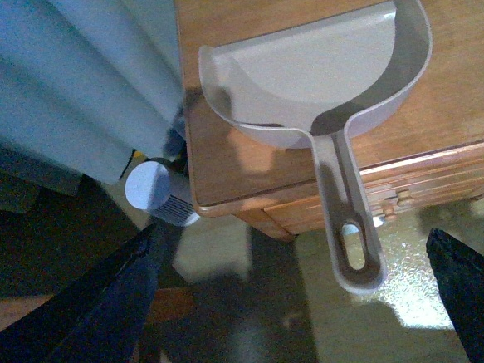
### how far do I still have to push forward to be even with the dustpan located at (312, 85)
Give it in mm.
261

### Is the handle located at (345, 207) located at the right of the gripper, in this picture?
yes

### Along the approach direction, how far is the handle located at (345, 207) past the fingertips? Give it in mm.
109

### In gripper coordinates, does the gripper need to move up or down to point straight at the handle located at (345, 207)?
down

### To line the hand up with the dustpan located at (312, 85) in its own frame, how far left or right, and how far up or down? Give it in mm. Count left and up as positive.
-40, -27

